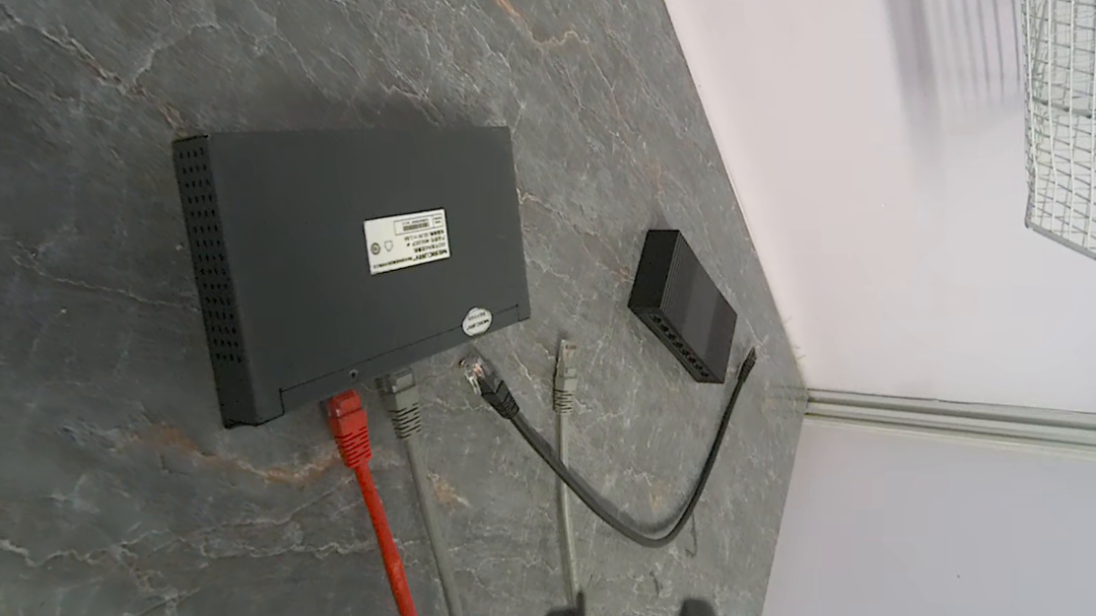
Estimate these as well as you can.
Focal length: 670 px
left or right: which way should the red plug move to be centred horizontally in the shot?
right
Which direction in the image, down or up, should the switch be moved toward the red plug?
down
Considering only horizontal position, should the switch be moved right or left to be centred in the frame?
right
